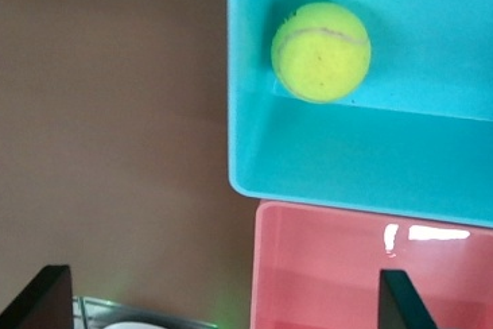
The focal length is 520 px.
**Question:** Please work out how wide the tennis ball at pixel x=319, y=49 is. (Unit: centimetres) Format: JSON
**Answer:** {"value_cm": 6.1}

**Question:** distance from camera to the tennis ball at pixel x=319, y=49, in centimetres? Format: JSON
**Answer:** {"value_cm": 30.8}

